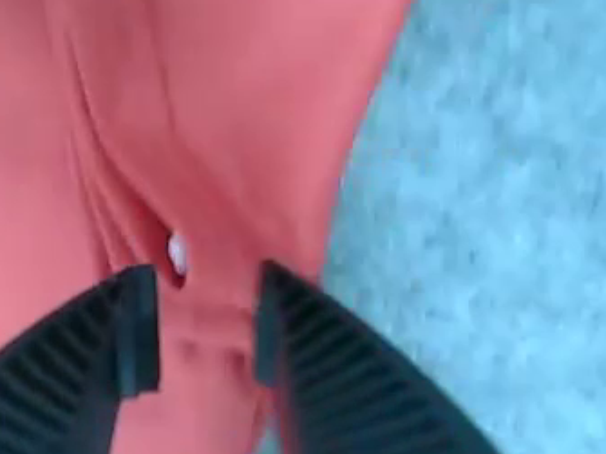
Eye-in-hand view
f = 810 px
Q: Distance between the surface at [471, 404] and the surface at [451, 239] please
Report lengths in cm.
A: 4.7cm
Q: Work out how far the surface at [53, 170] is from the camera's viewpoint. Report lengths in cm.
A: 17.6cm
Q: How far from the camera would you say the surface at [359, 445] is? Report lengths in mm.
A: 94mm
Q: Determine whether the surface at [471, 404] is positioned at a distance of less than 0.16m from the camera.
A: no
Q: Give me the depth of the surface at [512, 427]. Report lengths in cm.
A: 22.6cm
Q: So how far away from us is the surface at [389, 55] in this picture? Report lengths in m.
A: 0.177m
